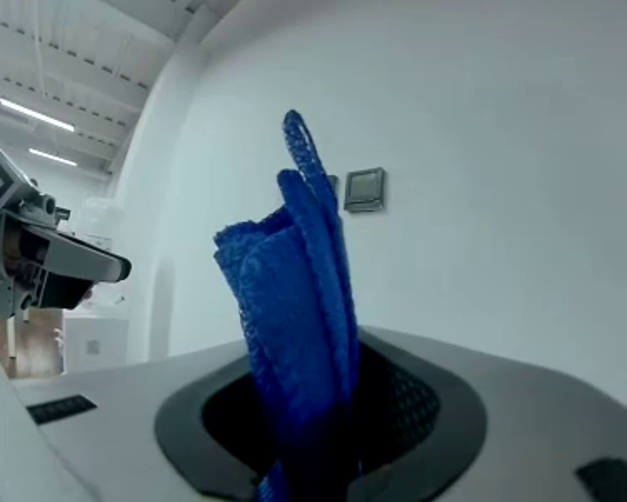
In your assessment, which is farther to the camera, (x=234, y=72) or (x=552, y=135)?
(x=234, y=72)

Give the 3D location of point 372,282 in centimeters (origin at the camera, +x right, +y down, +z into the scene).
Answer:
(11.1, 6.1, 47.1)

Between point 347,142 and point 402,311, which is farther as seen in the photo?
point 347,142

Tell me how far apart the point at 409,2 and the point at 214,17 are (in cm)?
198.1

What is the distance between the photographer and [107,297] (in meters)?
1.12

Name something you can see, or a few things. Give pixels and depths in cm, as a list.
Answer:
- bunched blue cloth [297, 284]: 8.1 cm

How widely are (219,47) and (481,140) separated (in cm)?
198.2

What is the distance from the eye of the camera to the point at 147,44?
6.406 ft

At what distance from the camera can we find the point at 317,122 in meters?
0.64

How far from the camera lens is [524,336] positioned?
11.29 inches

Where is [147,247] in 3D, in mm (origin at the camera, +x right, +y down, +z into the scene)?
(-1006, 8, 1411)

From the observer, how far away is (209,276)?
0.92 meters

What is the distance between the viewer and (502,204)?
0.33 meters

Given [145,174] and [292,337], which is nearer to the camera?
[292,337]

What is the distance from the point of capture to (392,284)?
1.451 ft

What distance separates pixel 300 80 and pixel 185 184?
84.1 centimetres

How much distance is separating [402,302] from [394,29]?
2.249ft

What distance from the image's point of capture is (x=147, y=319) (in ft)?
4.53
